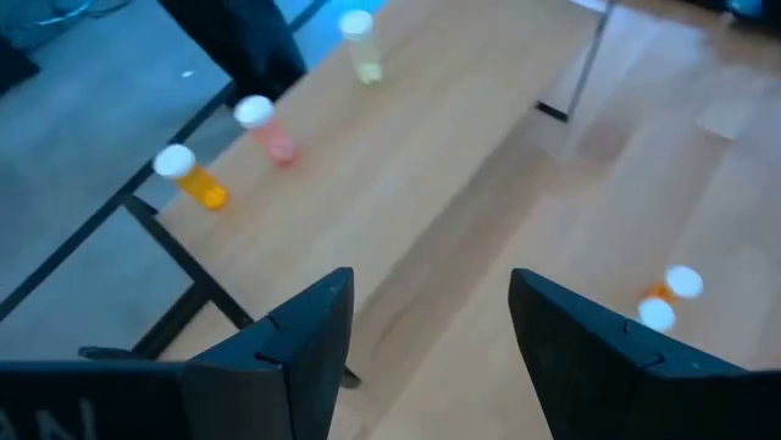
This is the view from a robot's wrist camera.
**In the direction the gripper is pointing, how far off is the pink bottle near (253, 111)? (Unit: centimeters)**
Roughly 20.7 cm.

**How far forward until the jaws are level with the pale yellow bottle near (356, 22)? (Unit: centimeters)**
Roughly 25.8 cm.

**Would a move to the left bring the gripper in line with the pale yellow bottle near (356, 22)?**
Yes.

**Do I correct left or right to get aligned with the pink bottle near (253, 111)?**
Left.

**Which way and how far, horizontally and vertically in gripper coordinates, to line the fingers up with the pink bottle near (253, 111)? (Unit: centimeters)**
11.5 cm to the left / 3.4 cm up.

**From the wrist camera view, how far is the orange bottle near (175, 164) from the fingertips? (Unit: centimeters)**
Roughly 25.1 cm.

